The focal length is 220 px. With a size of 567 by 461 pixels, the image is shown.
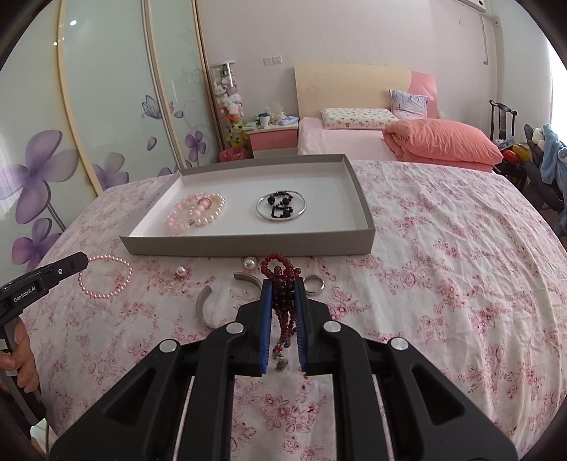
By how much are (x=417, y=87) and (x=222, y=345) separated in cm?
252.0

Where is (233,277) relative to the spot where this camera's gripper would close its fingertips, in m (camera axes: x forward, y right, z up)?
(0.092, -0.053, -0.013)

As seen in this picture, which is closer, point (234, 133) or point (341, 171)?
point (341, 171)

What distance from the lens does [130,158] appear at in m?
1.025

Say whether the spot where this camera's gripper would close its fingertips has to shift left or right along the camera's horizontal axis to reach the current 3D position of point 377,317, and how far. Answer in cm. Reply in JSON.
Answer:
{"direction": "right", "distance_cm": 8.0}

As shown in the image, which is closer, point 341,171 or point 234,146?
point 341,171

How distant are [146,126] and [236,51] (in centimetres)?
128.5

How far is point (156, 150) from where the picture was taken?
126.0 cm

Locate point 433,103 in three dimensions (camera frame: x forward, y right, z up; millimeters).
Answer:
(1580, 1566, 1323)

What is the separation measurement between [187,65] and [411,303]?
7.268 feet

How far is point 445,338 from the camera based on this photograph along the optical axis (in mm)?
132

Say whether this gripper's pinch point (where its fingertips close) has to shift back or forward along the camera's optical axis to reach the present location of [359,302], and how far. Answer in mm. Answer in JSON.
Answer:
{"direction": "forward", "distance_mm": 51}

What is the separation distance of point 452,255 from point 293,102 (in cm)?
219.4

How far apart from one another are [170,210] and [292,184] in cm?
21.7

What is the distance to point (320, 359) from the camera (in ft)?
0.201

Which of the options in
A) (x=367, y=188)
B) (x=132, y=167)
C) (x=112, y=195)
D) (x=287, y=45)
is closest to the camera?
(x=367, y=188)

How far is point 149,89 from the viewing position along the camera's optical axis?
3.474ft

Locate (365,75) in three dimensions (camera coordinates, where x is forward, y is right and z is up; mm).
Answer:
(1616, 793, 1493)

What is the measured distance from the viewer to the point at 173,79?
1270 millimetres

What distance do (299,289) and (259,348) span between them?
42 mm

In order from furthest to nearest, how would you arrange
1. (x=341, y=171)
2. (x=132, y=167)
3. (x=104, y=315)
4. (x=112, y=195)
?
(x=132, y=167), (x=112, y=195), (x=341, y=171), (x=104, y=315)

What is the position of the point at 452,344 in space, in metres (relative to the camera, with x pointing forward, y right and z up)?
(0.126, 0.145, -0.098)

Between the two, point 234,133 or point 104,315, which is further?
point 234,133

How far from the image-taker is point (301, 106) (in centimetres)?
189.6

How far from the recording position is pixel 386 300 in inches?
6.94

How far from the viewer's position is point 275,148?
6.343 feet

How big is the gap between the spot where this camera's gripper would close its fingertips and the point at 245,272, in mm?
105
